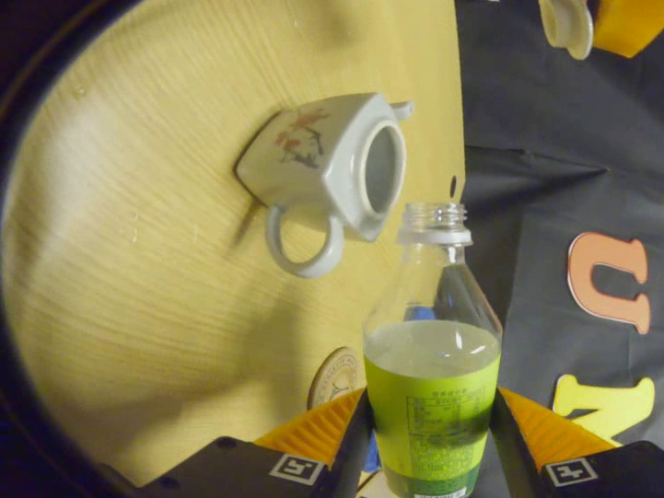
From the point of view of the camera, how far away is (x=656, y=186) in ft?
2.013

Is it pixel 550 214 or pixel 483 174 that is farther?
pixel 483 174

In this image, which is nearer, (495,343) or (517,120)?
(495,343)

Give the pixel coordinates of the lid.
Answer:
(567, 23)

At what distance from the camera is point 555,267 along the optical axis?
621 mm

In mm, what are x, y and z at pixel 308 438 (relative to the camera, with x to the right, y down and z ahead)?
(-16, 79, 91)

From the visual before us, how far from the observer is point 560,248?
2.119ft

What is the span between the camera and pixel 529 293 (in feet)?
1.995

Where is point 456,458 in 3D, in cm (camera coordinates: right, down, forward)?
(4.7, 11.4, 9.7)

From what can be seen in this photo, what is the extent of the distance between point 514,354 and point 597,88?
3.415 feet

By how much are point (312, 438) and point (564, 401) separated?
0.692 metres

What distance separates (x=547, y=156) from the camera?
0.806 meters

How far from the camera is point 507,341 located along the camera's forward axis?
560 mm

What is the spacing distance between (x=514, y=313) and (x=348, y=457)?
2.214 ft

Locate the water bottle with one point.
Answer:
[434,366]

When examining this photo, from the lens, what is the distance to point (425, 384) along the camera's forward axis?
0.311 feet

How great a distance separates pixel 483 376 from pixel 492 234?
2.485 ft

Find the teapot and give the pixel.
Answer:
[324, 166]

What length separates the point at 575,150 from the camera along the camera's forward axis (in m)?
0.723

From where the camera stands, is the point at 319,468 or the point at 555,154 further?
the point at 555,154
